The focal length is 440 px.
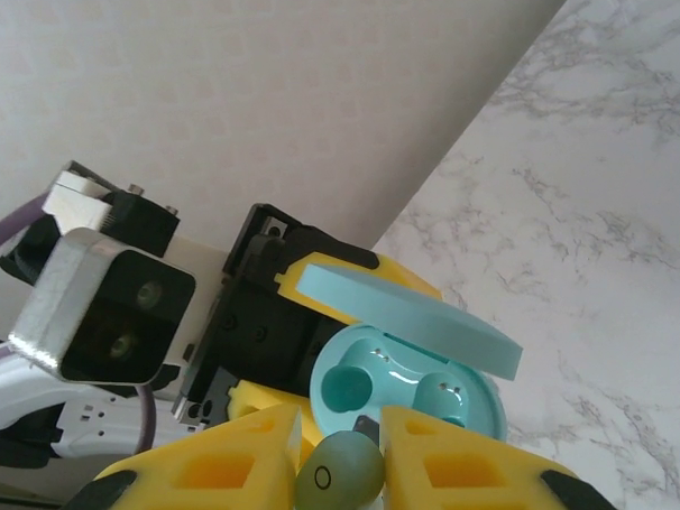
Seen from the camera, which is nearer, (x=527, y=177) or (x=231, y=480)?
(x=231, y=480)

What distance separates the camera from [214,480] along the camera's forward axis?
0.071 m

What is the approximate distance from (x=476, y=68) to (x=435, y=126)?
10.9 centimetres

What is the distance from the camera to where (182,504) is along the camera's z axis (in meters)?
0.057

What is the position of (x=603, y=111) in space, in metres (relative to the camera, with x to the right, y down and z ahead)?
(0.304, -0.166, 0.509)

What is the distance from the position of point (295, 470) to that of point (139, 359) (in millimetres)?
79

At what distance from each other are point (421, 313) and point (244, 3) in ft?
1.924

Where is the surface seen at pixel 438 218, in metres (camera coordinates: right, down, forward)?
(0.142, -0.054, 0.642)

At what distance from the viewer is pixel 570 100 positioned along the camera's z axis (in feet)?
1.813

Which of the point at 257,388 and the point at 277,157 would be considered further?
the point at 277,157

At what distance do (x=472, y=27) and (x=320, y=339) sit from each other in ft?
2.183

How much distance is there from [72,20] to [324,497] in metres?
0.611

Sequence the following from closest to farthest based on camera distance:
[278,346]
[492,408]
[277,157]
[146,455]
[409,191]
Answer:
[146,455], [492,408], [278,346], [277,157], [409,191]

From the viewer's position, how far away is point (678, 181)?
16.17 inches

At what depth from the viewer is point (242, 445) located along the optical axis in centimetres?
7.1

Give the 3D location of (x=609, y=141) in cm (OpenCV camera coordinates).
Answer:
(29.6, -12.4, 48.3)

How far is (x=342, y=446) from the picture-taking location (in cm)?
8.2

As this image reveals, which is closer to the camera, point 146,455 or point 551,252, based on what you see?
point 146,455

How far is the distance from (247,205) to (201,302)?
1.726ft

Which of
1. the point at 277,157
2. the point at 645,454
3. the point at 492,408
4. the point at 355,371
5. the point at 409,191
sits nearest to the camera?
the point at 492,408

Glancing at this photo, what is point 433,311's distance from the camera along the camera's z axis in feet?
0.316

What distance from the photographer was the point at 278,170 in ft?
2.226

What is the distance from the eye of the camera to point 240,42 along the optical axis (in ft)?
1.893
